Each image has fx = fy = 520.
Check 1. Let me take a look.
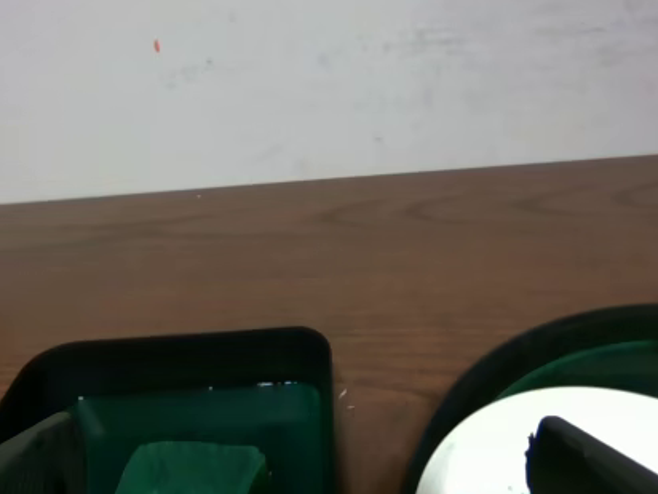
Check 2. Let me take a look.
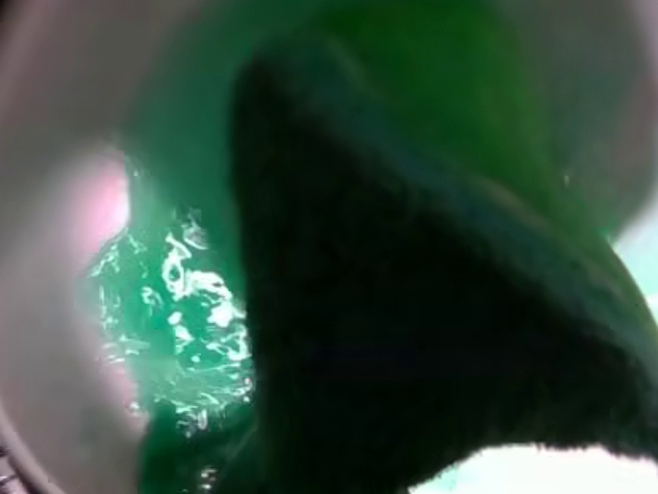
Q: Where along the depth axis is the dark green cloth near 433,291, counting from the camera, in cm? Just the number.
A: 7.0
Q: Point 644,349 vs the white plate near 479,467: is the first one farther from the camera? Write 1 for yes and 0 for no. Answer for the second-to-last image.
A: 1
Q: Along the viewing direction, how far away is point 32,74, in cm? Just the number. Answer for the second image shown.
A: 7.3
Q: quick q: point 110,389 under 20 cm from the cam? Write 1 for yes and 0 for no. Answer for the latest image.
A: 1
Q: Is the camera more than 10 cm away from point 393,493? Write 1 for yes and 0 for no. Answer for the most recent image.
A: 0
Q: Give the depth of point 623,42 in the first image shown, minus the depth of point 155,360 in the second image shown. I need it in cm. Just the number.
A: 46.1
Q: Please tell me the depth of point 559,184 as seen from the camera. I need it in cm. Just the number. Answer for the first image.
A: 55.4
